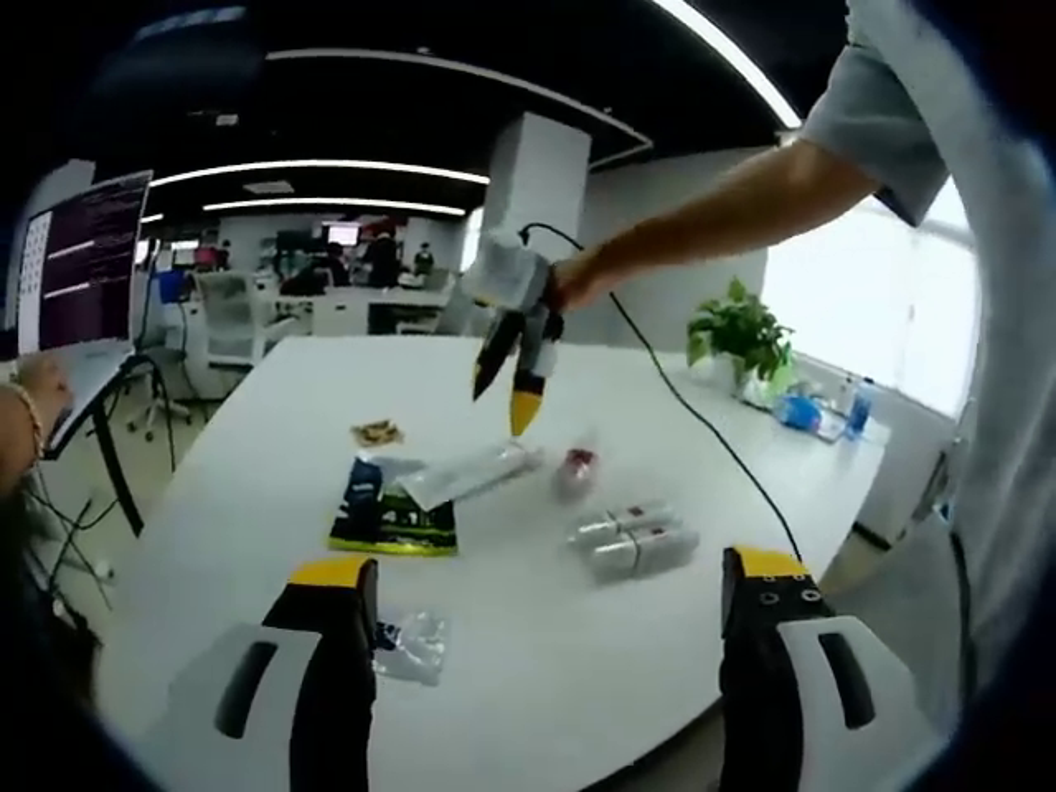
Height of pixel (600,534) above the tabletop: 2 centimeters.
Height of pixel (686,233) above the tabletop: 30 centimeters.
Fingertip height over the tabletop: 14 centimeters.
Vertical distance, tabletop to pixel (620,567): 0 centimeters.
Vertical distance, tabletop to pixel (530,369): 14 centimeters.
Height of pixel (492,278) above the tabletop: 22 centimeters.
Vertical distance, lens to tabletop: 22 centimeters.
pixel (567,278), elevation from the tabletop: 23 centimeters.
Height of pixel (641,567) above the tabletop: 0 centimeters.
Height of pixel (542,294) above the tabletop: 21 centimeters.
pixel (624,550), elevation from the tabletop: 2 centimeters.
